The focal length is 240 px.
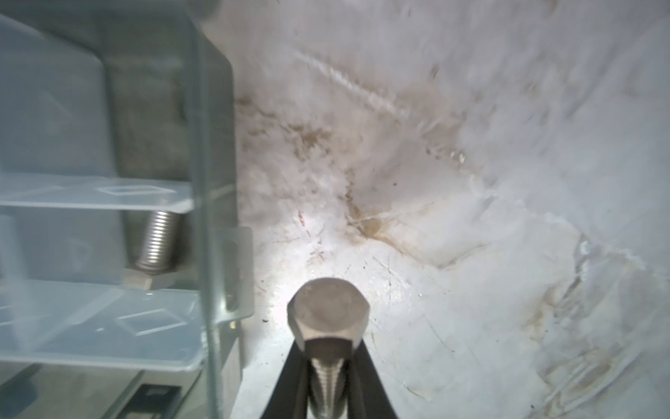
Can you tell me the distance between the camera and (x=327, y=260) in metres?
0.151

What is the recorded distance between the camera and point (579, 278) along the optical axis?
15.4 centimetres

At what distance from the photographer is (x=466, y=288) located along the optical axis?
15.5 centimetres

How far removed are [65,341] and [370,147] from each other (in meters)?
0.170

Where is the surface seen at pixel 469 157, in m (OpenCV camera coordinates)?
(0.077, -0.028, 0.139)

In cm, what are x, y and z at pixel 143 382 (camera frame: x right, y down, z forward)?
(-12.4, 10.5, 15.2)

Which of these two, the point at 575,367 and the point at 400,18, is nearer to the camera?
the point at 400,18

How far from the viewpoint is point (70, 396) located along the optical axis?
6.77 inches

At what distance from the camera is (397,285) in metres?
0.155

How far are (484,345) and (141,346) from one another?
0.199 metres

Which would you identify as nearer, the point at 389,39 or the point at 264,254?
the point at 389,39

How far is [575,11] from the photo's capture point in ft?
0.406

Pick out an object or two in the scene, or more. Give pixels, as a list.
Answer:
- silver hex-head screw (329, 316)

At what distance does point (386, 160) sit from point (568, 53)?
0.106 m

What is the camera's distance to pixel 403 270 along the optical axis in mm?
153

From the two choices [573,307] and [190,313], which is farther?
[573,307]

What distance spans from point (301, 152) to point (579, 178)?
6.35 inches

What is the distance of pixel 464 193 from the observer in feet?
0.468
